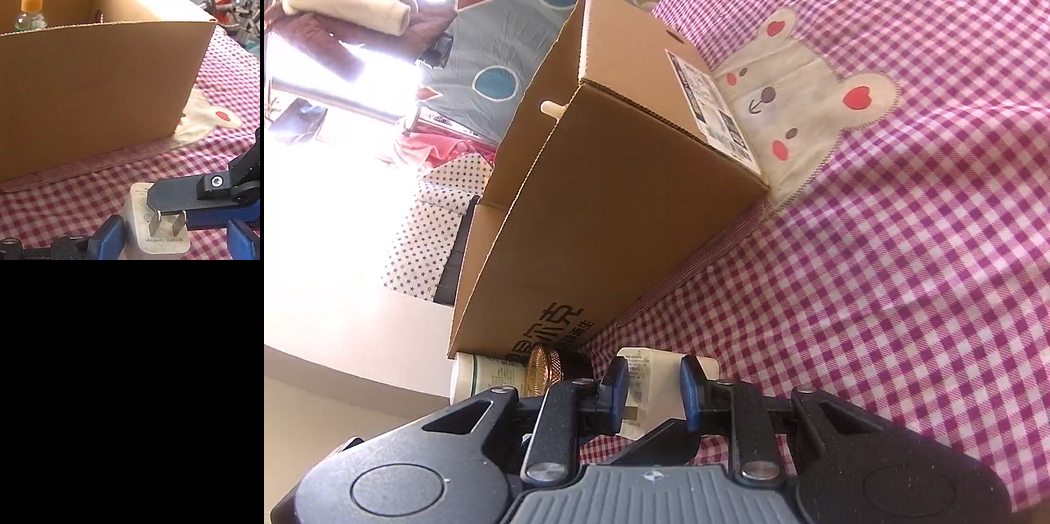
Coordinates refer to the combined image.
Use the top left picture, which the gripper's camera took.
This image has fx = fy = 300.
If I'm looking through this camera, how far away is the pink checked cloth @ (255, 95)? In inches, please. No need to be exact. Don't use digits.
thirteen inches

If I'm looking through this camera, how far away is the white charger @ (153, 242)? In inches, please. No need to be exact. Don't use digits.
five inches

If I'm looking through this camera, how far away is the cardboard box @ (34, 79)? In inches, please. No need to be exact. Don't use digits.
six inches

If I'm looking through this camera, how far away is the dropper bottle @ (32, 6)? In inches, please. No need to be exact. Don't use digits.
ten inches

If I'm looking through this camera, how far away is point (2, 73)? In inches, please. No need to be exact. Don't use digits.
six inches

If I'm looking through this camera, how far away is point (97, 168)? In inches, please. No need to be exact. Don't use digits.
nine inches

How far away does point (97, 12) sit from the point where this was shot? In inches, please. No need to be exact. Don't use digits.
thirteen inches

